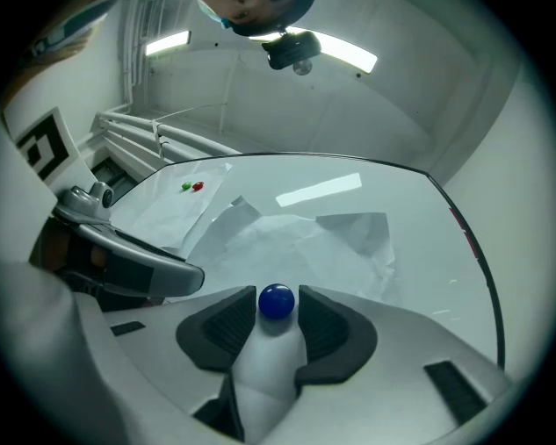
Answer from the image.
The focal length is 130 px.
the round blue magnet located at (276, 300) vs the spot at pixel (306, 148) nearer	The round blue magnet located at (276, 300).
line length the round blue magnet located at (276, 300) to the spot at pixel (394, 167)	44.1 centimeters.
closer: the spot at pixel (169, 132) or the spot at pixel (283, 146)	The spot at pixel (169, 132).
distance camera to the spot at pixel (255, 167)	33.7 centimeters.
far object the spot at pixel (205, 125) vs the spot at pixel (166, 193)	The spot at pixel (205, 125).
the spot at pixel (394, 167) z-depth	28.8 centimeters.
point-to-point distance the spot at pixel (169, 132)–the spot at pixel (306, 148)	165.9 centimeters.
